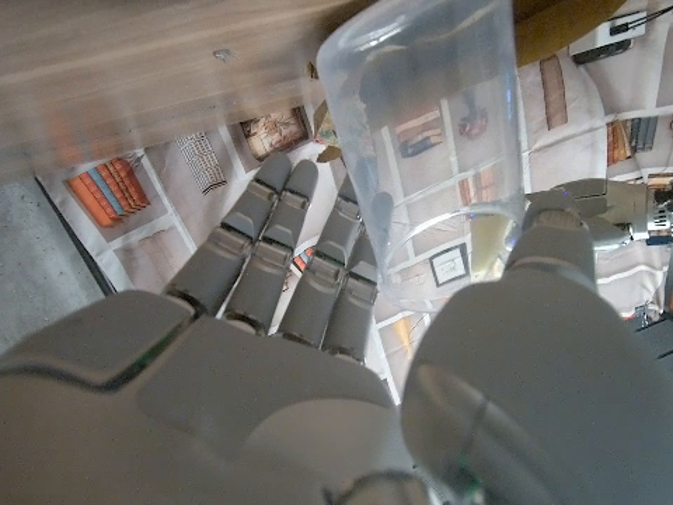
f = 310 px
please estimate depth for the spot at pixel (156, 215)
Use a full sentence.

The spot at pixel (156, 215) appears at a camera distance of 27.8 inches.

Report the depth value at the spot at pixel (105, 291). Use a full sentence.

The range from the camera to the spot at pixel (105, 291) is 28.5 inches.

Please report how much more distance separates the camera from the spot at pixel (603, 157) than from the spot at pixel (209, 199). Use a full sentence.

How much farther the spot at pixel (603, 157) is than the spot at pixel (209, 199) from the camera: 5.6 inches.

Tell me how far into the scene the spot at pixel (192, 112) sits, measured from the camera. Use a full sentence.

From the lens, the spot at pixel (192, 112) is about 16.6 inches away.

